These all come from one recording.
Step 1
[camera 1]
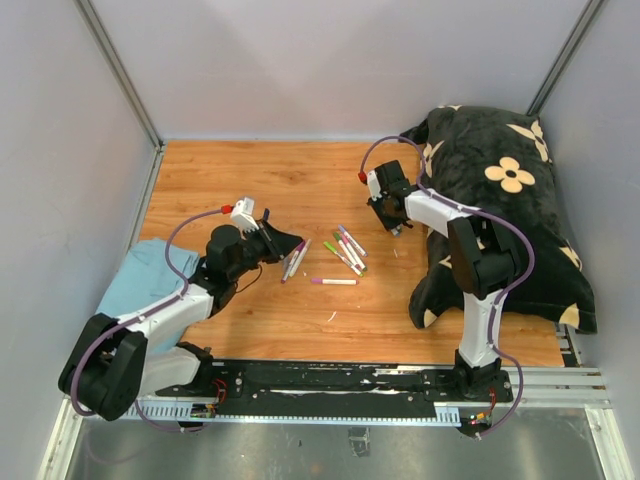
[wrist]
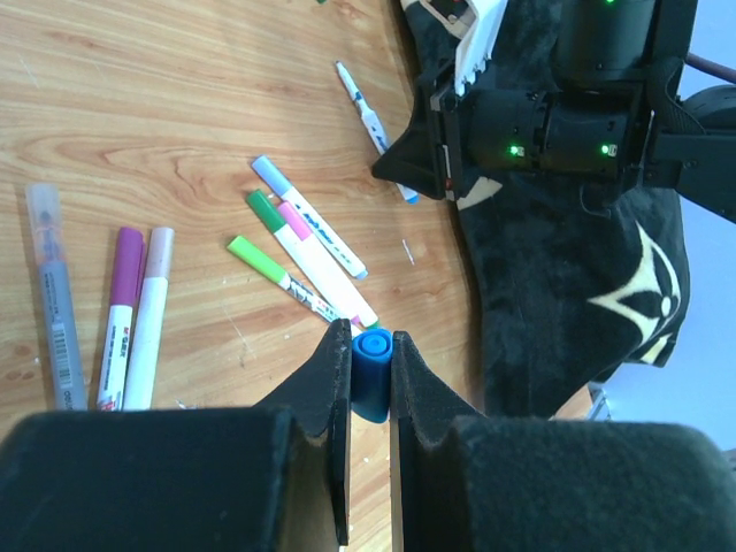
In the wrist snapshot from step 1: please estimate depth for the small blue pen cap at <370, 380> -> 4.9 in
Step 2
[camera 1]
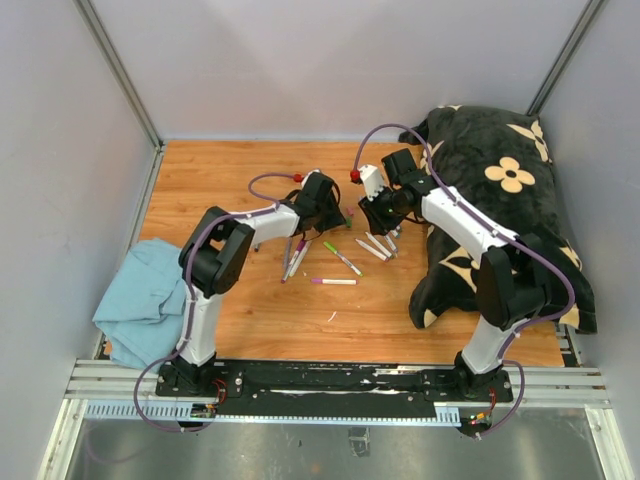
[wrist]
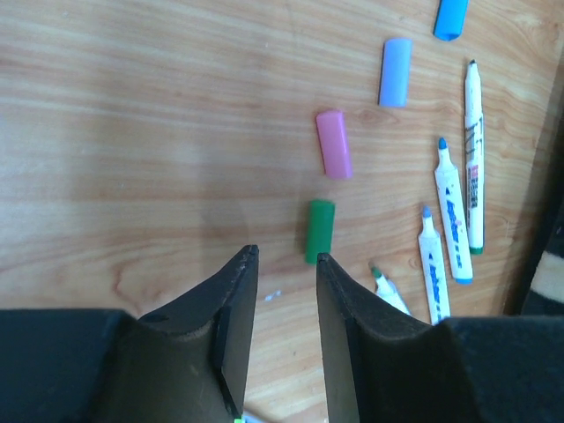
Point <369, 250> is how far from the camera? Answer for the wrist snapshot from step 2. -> 7.8 in
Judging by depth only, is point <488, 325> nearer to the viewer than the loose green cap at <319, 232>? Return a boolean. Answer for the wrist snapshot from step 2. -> True
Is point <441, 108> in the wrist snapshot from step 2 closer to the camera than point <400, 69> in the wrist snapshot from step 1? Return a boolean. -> True
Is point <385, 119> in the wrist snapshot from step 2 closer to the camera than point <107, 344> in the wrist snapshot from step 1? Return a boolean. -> True
